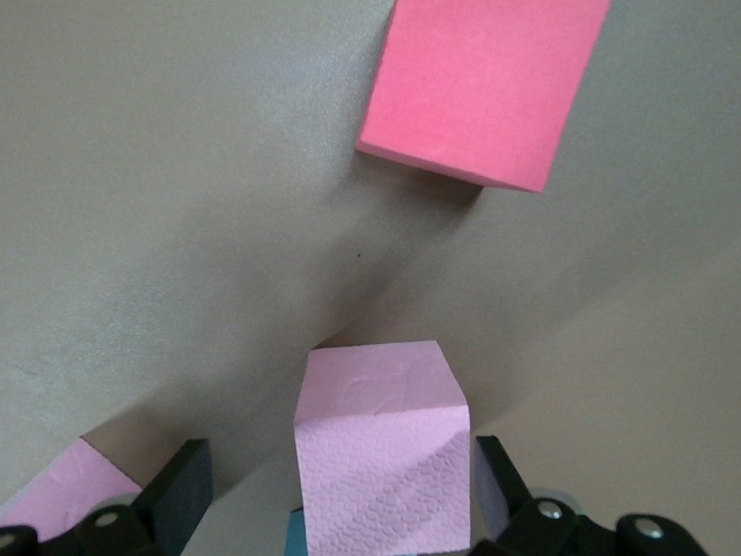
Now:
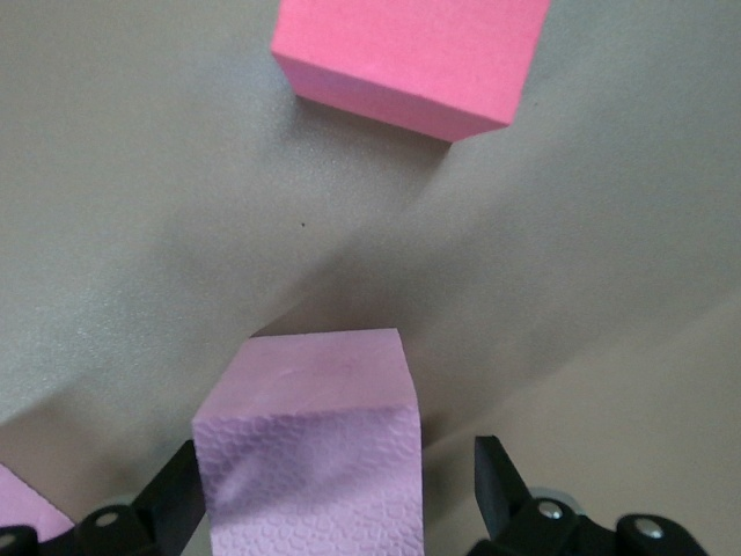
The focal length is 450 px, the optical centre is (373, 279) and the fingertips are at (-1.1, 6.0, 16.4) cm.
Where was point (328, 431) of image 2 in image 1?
[398, 428]
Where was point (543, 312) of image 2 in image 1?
[558, 325]
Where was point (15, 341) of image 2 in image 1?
[114, 352]
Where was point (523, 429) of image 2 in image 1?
[539, 424]
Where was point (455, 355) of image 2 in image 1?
[483, 361]
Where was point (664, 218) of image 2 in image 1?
[660, 246]
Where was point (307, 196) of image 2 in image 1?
[362, 231]
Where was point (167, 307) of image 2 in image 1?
[243, 325]
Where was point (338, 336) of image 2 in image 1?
[388, 347]
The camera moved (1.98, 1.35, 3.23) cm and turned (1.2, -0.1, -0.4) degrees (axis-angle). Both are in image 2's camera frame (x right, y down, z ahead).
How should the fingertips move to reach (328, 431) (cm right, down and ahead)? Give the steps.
Match in image 1: (398, 428)
Lens distortion: small
Corrected for the turn = (398, 428) rotated by (-1.2, 0.1, 0.4) degrees = (398, 439)
Parallax in x = 398 − 328 = 70 px
Pixels from centre = 398 − 373 = 25 px
Depth = (focal length × move right − pixels from centre × move ahead) / parallax = (450 × 1.98 − 25 × 3.23) / 70 = (891 − 80.75) / 70 = 810.25 / 70 = 11.6 cm
Right of the camera = (x − centre x) × depth / focal length = (328 − 373) × 11.6 / 450 = -1.2 cm
Down from the camera = (y − centre y) × depth / focal length = (431 − 279) × 11.6 / 450 = 3.9 cm
Offset = (right, down, depth) − fingertips = (-1.2, 3.9, 11.6) − (-1.1, 6.0, 16.4) = (-0.1, -2.1, -4.8) cm
Between the fingers? no
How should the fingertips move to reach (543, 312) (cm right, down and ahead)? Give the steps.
Match in image 1: (558, 325)
Lens distortion: small
Corrected for the turn = (558, 325) rotated by (-1.2, 0.1, 0.4) degrees = (559, 336)
Parallax in y = 336 − 312 = 24 px
Pixels from centre = 336 − 279 = 57 px
Depth = (focal length × move down − pixels from centre × move ahead) / parallax = (450 × 1.35 − 57 × 3.23) / 24 = (607.5 − 184.11) / 24 = 423.39 / 24 = 17.6 cm
Right of the camera = (x − centre x) × depth / focal length = (543 − 373) × 17.6 / 450 = 6.6 cm
Down from the camera = (y − centre y) × depth / focal length = (312 − 279) × 17.6 / 450 = 1.3 cm
Offset = (right, down, depth) − fingertips = (6.6, 1.3, 17.6) − (-1.1, 6.0, 16.4) = (7.7, -4.7, 1.2) cm
Between the fingers? no
